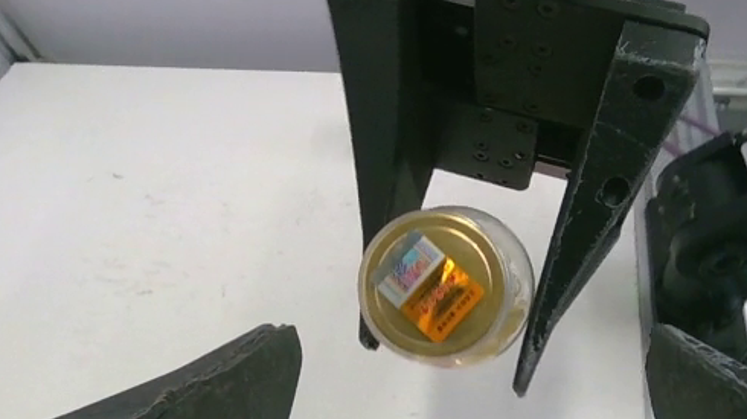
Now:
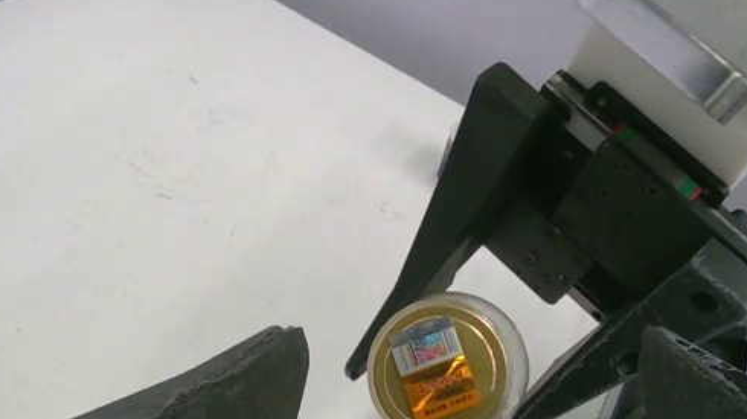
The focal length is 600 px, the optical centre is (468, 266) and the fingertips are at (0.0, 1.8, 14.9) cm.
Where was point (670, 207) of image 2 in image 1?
[571, 16]
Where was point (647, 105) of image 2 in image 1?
out of view
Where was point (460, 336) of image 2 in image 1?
[434, 241]
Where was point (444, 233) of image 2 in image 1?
[382, 165]
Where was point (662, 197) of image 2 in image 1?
[559, 10]
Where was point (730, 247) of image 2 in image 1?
[648, 21]
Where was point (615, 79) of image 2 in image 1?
out of view
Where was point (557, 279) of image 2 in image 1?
[516, 160]
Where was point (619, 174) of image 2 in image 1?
[509, 12]
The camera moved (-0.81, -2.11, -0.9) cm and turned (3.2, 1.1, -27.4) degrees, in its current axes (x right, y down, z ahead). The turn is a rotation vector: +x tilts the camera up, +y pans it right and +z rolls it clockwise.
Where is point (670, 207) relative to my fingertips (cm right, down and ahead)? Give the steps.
Match in image 1: (571, 16)
Lens distortion: small
With the camera's turn undone = (571, 16) rotated by (-3.2, -1.1, 27.4) degrees = (651, 125)
Shift in y = 125 - 207 = -82 px
Pixels from centre = 125 - 266 = -141 px
Depth = (focal length * move down - pixels from centre * move ahead) / shift = (600 * (-2.11) - (-141) * (-0.9)) / (-82) = (-1266 - 126.9) / (-82) = -1392.9 / (-82) = 17.0 cm
Right of the camera = (x - centre x) * depth / focal length = (670 - 468) * 17.0 / 600 = 5.7 cm
Down from the camera = (y - centre y) * depth / focal length = (207 - 266) * 17.0 / 600 = -1.7 cm
From the fingertips = (right, down, depth) - fingertips = (5.7, -1.7, 17.0) - (0.0, 1.8, 14.9) = (5.7, -3.5, 2.1) cm
Would closing now pinch that exact spot? no
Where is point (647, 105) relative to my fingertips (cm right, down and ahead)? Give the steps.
Match in image 1: out of view, so can't triangulate
Estimated depth ≈ 17.1 cm
Right of the camera = (x - centre x) * depth / focal length = (647 - 468) * 17.1 / 600 = 5.1 cm
Down from the camera = (y - centre y) * depth / focal length = (105 - 266) * 17.1 / 600 = -4.6 cm
From the fingertips = (right, down, depth) - fingertips = (5.1, -4.6, 17.1) - (0.0, 1.8, 14.9) = (5.1, -6.4, 2.2) cm
Would closing now pinch that exact spot? no
